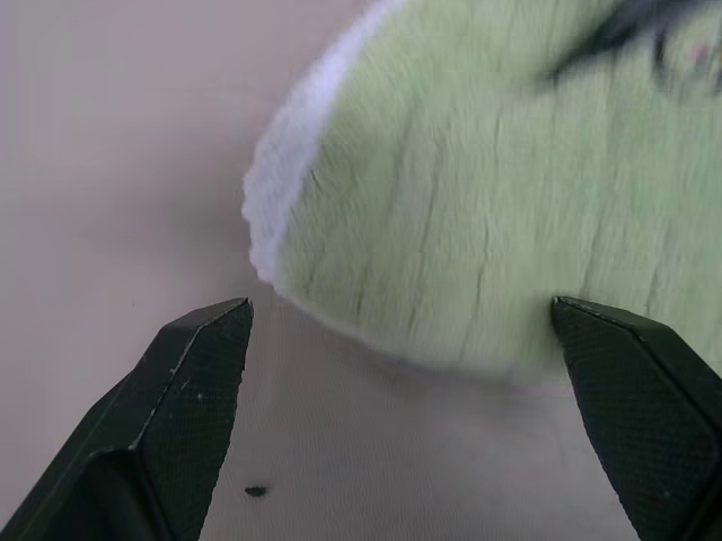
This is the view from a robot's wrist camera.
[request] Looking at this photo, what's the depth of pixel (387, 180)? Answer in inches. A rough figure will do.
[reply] 4 inches.
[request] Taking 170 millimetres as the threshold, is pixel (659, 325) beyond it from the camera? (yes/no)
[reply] No.
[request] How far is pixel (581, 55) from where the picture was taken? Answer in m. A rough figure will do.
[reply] 0.10 metres.
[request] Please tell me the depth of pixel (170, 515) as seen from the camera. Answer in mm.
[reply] 62 millimetres.
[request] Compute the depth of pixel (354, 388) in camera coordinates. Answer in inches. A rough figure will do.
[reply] 4 inches.
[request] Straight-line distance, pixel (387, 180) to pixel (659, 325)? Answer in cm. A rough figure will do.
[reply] 6 centimetres.
